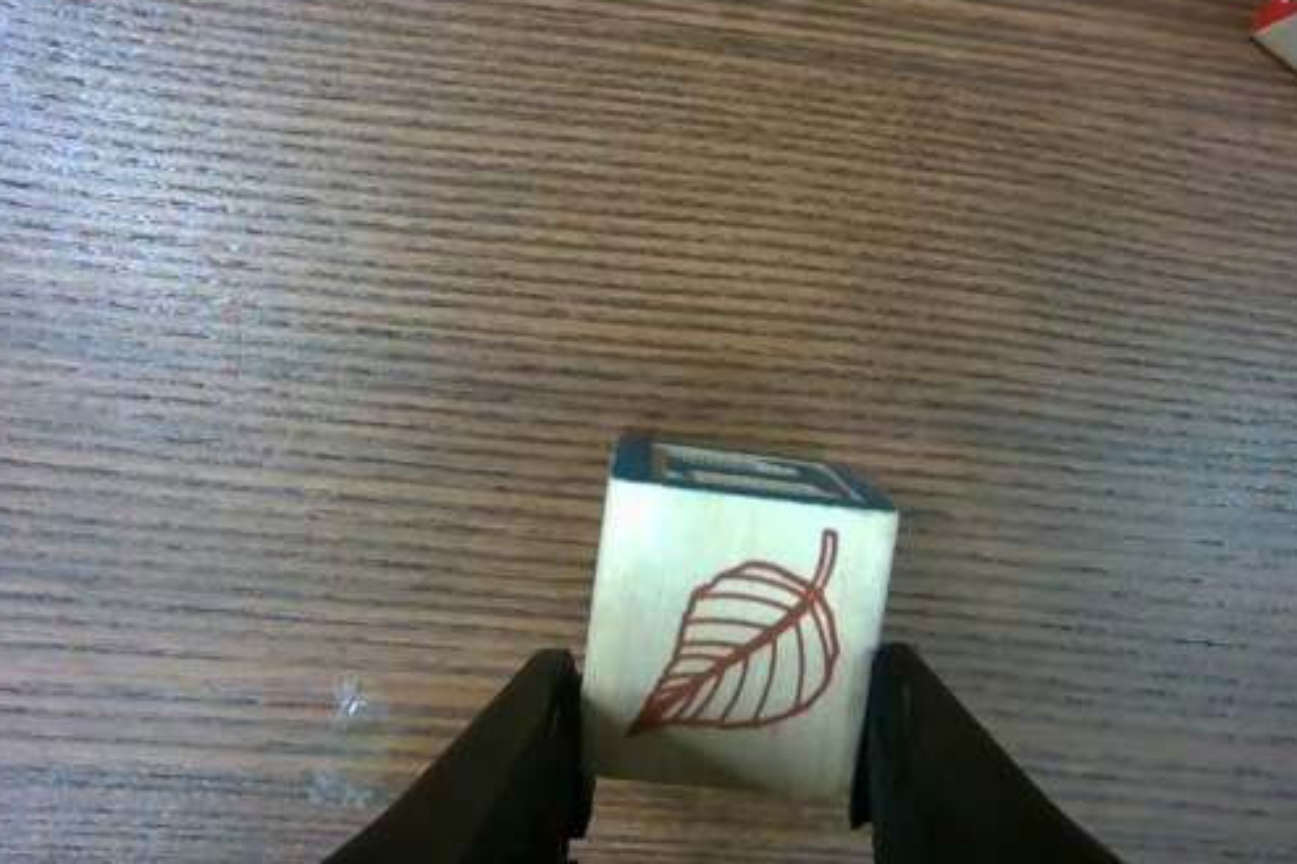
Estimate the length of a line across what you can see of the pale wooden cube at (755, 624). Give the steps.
Actual span ≈ 2.9 cm
Endpoints: (594, 602), (875, 642)
Span in pixels = √((875 - 594)² + (642 - 602)²) = 284 px
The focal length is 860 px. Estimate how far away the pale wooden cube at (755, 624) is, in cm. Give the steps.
Depth = focal length × actual span / span in pixels = 860 × 2.9 / 284 = 8.8 cm
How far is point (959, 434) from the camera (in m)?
0.120
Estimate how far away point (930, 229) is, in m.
0.117
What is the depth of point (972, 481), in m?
0.120
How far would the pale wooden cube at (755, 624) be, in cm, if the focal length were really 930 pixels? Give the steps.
Depth = focal length × actual span / span in pixels = 930 × 2.9 / 284 = 9.5 cm
